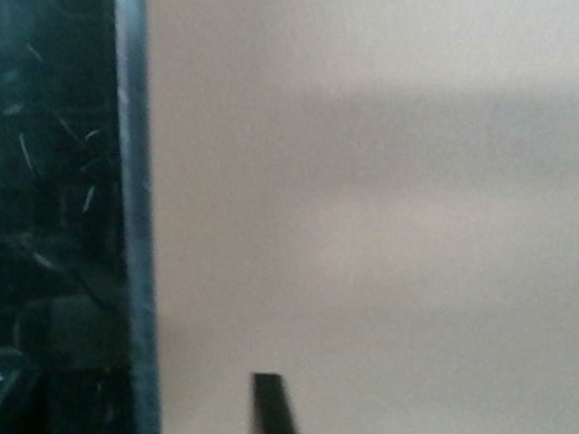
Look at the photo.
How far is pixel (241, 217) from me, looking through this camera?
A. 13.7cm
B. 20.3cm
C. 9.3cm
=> B
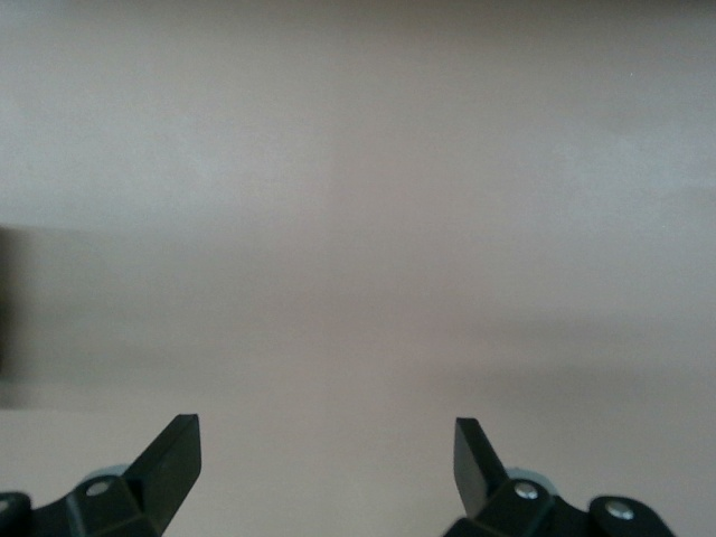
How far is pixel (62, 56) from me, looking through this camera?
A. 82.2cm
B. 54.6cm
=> B
